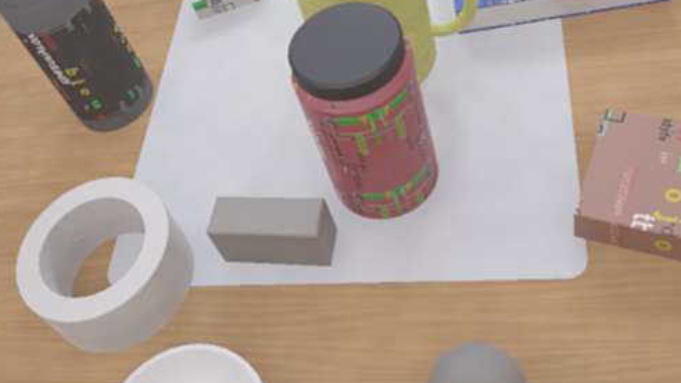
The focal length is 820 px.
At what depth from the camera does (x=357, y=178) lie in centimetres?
51.4

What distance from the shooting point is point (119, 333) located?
0.53 m

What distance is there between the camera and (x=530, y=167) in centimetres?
55.6

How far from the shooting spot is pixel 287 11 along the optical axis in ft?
2.27

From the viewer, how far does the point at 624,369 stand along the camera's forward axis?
1.548ft

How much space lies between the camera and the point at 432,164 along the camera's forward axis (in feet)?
1.77

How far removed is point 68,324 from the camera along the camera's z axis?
20.20 inches

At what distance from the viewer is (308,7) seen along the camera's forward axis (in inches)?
21.74
